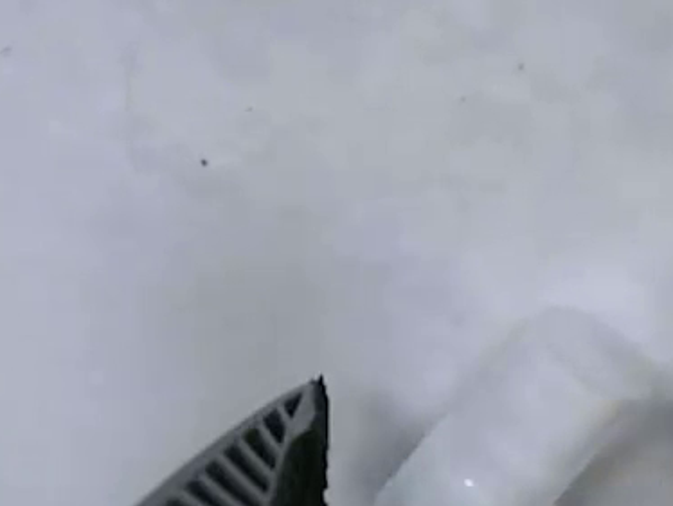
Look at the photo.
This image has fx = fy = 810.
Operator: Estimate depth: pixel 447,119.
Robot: 112 mm.
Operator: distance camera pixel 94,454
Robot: 150 mm.
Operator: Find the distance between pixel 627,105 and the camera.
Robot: 105 mm.
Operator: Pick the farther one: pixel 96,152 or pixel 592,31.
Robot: Pixel 96,152.
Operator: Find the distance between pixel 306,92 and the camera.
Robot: 116 mm.
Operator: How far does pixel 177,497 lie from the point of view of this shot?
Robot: 100 mm.
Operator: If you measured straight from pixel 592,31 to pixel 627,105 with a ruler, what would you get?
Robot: 10 mm.
